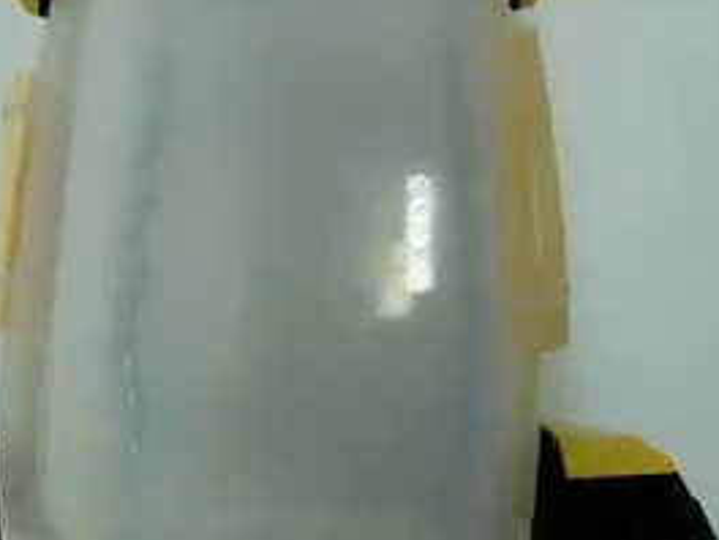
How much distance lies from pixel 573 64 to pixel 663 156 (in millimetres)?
44

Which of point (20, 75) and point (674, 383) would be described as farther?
point (20, 75)

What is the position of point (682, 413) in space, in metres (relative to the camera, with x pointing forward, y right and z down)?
(0.160, 0.103, 0.049)

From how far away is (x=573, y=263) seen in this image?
6.68 inches

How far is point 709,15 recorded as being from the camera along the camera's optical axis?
17.5cm

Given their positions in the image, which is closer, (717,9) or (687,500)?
(687,500)

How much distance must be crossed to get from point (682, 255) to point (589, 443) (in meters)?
0.096

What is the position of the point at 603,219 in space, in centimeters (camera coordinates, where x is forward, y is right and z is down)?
(17.0, 7.7, -1.3)

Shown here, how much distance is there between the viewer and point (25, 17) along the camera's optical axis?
199mm

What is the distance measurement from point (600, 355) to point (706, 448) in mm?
53

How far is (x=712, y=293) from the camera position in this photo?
164 mm

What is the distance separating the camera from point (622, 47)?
17.7cm

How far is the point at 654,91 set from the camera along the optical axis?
0.174 metres

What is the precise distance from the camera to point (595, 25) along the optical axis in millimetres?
179

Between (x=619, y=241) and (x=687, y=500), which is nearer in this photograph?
(x=687, y=500)

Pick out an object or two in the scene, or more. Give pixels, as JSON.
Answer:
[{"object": "clear container", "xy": [265, 268]}]

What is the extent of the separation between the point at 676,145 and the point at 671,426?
0.090m

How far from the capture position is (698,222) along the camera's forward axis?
16.7cm
